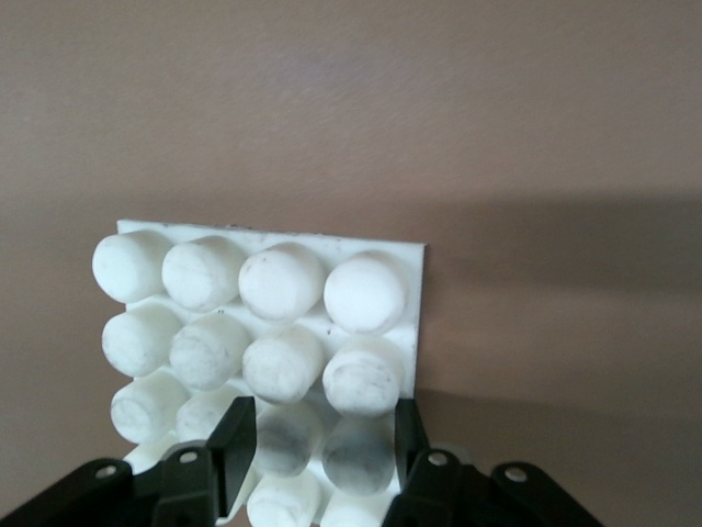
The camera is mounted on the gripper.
**Question:** How far is the surface at (530, 24) from me, looking through this camera?
**Answer:** ~12.6 centimetres

**Question:** Distance of the surface at (487, 34) from the lens?
**Answer:** ~13.0 centimetres

**Question:** depth of the surface at (598, 508)
**Answer:** ~15.3 centimetres

**Question:** Tell me: the surface at (64, 132) or the surface at (640, 208), which is nearer the camera?
**Answer:** the surface at (640, 208)

